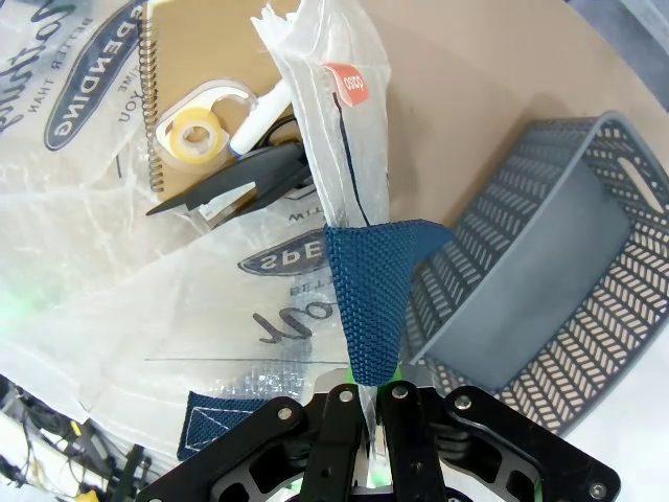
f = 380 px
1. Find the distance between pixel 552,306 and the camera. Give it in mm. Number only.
409
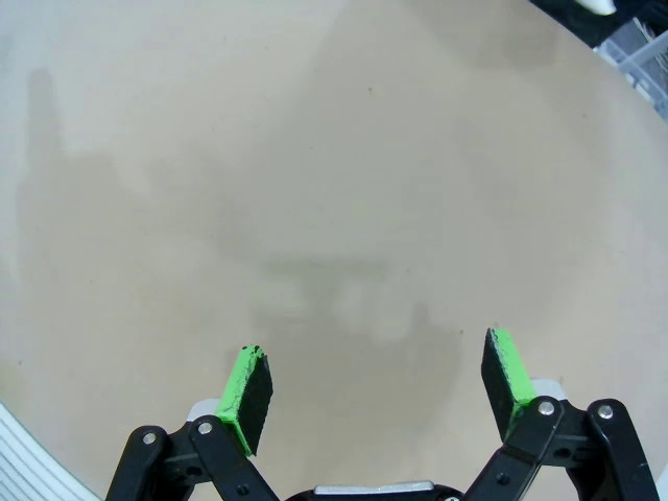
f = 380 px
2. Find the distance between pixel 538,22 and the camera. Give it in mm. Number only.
283
